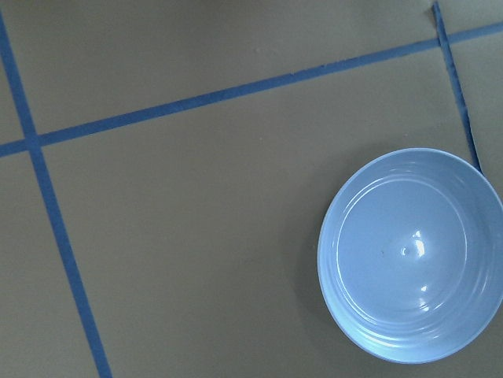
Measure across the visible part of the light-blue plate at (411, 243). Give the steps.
Physical size ≈ 18.9 cm
Edge pixels: (410, 149), (410, 362)
Size in pixels = 362 − 149 = 213 px
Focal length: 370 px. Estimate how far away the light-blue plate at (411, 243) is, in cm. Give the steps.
Distance = focal length × physical size / size in pixels = 370 × 18.9 / 213 = 32.8 cm
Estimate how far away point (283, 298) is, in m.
0.325
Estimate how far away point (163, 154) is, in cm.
30.4
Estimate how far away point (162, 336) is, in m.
0.306
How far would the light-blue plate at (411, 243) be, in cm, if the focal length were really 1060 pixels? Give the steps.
Distance = focal length × physical size / size in pixels = 1060 × 18.9 / 213 = 94.1 cm
